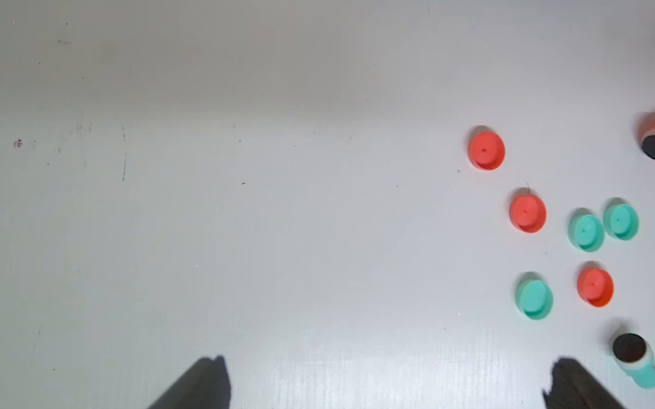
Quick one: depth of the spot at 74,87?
26.3 cm

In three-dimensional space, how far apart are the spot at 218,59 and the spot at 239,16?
3.1 cm

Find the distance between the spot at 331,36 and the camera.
26.9 cm

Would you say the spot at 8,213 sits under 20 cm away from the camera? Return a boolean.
false

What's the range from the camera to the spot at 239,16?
26.6 cm

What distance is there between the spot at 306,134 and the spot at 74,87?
14.1 cm

